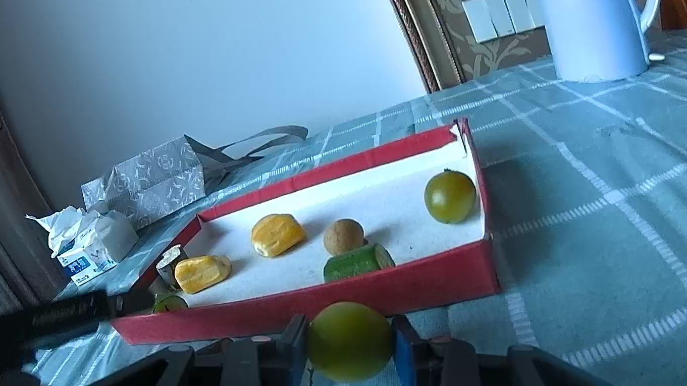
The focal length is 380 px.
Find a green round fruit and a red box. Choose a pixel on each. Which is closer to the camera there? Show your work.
Green round fruit: pixel (350, 341), depth ≈ 12.0 cm
Red box: pixel (375, 186), depth ≈ 35.1 cm
Compare the depths: 12.0 < 35.1
Answer: green round fruit
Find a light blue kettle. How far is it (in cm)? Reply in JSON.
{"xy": [596, 24], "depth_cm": 35.0}
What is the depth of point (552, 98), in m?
0.390
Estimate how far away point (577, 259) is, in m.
0.176
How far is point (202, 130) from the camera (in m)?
0.848
